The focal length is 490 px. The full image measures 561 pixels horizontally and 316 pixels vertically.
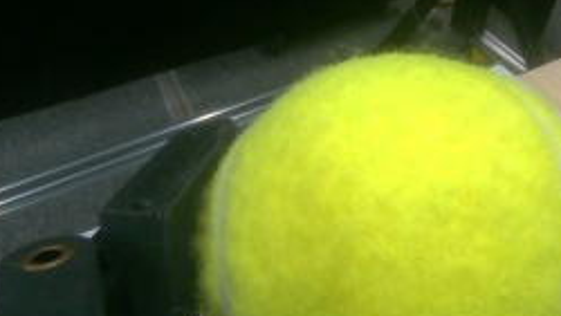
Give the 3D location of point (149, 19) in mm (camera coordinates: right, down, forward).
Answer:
(-281, -304, 1088)

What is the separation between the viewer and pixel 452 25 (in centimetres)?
139.3

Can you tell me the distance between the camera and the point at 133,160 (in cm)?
118.2

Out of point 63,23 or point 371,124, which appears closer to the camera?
point 371,124

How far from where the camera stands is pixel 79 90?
3.869 ft

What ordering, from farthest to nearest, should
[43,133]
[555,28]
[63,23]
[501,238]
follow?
[555,28] → [43,133] → [63,23] → [501,238]

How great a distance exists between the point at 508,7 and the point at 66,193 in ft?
3.797

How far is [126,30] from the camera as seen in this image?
3.585 feet

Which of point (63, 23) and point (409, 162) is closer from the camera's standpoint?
point (409, 162)

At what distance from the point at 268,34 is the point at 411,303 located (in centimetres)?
125.1

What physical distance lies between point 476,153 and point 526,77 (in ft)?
1.302

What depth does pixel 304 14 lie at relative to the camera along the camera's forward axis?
1.240 m

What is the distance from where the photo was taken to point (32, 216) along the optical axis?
1.109m

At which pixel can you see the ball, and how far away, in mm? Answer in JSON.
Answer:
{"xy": [416, 227], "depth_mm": 48}

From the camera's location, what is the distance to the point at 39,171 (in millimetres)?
1185

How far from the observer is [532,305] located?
1.89 inches

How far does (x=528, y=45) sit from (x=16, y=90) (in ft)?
3.993

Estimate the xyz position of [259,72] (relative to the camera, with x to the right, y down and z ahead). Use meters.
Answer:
(-0.054, -0.235, 1.348)
